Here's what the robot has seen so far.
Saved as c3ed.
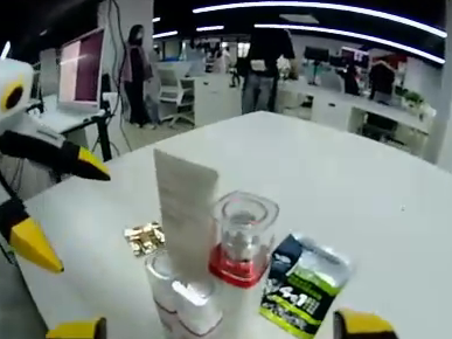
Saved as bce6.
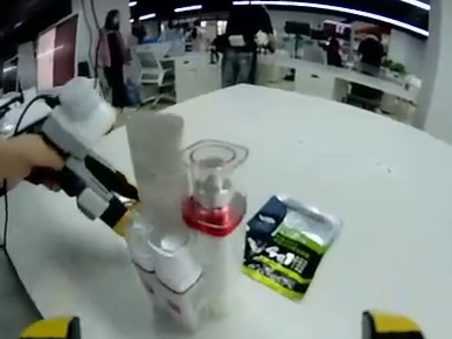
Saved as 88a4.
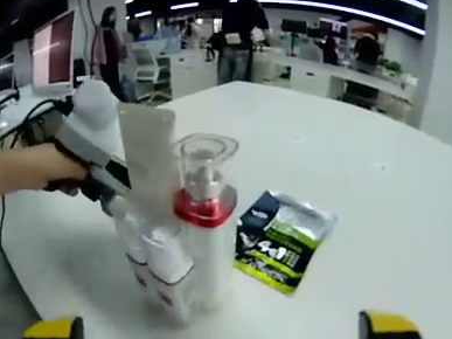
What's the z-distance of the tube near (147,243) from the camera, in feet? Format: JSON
{"value_ft": 0.5}
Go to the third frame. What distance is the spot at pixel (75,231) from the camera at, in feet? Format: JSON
{"value_ft": 1.0}
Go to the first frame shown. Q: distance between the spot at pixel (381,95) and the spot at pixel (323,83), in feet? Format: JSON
{"value_ft": 2.9}
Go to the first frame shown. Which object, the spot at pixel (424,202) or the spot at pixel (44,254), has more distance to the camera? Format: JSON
{"value": "spot at pixel (424,202)"}
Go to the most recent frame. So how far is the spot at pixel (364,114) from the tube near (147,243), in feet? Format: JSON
{"value_ft": 3.2}
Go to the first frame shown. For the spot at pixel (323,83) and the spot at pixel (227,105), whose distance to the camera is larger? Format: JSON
{"value": "spot at pixel (323,83)"}
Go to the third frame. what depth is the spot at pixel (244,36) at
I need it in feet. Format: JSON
{"value_ft": 6.9}
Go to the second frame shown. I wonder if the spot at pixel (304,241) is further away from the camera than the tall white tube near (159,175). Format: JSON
{"value": true}
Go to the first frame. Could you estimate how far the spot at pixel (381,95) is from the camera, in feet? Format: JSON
{"value_ft": 9.4}
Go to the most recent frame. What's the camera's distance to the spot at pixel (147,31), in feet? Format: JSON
{"value_ft": 14.6}
